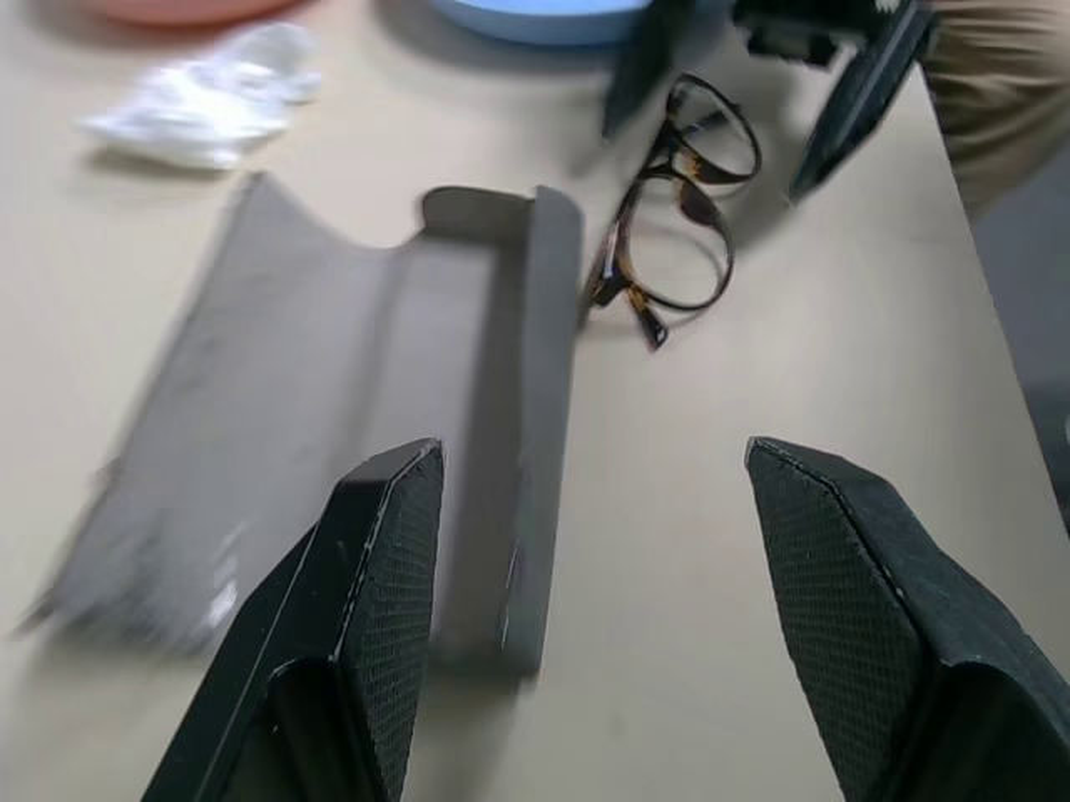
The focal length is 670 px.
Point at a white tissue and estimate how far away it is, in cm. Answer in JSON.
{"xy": [198, 112], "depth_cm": 30.0}
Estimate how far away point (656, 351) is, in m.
0.22
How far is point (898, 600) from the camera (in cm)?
6.3
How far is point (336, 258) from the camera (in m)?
0.26
